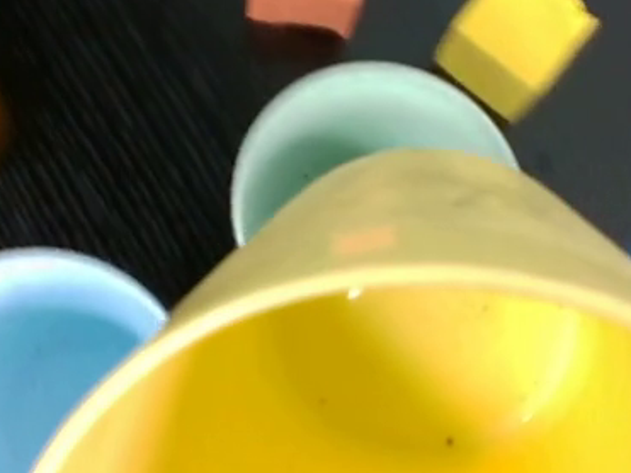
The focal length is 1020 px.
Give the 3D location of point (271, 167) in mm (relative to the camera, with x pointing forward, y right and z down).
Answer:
(292, -13, -20)

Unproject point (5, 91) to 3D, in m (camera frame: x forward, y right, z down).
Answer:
(0.346, -0.104, -0.049)

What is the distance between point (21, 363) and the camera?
30.4cm

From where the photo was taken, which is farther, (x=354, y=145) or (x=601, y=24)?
(x=601, y=24)

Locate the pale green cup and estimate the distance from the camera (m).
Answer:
(352,130), 0.304 m

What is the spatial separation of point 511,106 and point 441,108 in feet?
0.18

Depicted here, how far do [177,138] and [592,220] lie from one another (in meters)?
0.15

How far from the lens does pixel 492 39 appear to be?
12.89 inches

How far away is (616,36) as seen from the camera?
37.1 cm

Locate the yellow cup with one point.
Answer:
[397, 463]

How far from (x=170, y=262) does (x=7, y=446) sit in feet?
0.26

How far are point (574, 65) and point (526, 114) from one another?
0.03m

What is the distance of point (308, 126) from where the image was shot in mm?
297

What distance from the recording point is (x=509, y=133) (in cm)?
36.1

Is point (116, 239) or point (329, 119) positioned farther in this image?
point (116, 239)

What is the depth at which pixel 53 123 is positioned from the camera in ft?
1.13

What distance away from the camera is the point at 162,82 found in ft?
1.15

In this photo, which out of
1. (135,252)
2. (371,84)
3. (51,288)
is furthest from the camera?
(135,252)

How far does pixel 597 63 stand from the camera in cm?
36.8
